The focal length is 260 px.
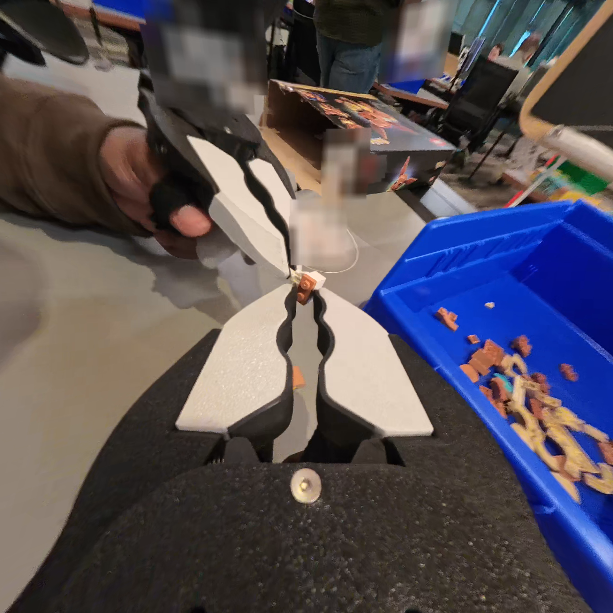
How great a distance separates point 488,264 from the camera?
267 millimetres

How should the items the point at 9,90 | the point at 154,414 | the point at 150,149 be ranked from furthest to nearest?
the point at 9,90 → the point at 150,149 → the point at 154,414

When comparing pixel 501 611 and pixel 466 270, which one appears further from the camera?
pixel 466 270

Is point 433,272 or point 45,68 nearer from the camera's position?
point 433,272

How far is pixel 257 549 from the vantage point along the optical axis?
42 millimetres

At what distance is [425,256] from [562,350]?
0.231 m

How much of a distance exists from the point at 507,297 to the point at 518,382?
0.132 m

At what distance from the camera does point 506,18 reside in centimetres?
454.8

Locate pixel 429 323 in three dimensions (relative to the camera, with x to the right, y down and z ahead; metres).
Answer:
(0.118, 0.016, 0.246)

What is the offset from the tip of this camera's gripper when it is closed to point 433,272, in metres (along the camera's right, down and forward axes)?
(0.099, -0.018, 0.056)

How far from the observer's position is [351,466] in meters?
0.053

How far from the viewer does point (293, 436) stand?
18.1 cm

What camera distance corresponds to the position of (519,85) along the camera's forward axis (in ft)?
9.247

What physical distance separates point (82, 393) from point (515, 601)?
0.214 metres

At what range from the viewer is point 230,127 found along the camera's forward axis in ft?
0.552

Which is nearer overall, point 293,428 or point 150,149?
point 150,149

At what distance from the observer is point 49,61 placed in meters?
0.448

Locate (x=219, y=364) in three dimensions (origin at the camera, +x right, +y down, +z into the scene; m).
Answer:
(-0.027, 0.018, 0.081)

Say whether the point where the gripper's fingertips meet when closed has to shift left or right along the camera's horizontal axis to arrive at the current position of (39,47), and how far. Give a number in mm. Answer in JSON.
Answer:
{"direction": "left", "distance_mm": 314}

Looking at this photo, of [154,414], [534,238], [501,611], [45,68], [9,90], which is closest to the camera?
[501,611]

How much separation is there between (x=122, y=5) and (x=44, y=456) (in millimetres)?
1917

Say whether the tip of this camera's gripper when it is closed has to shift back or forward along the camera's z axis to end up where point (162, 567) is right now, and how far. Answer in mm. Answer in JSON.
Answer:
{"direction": "back", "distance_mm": 104}

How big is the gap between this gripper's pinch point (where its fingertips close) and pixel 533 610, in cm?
12.4

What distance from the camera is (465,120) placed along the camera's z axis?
9.739 ft

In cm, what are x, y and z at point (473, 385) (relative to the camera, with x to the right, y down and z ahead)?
(9.9, 4.7, 15.2)

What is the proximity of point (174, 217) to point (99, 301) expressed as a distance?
117 mm

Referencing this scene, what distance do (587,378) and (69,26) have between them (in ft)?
2.457
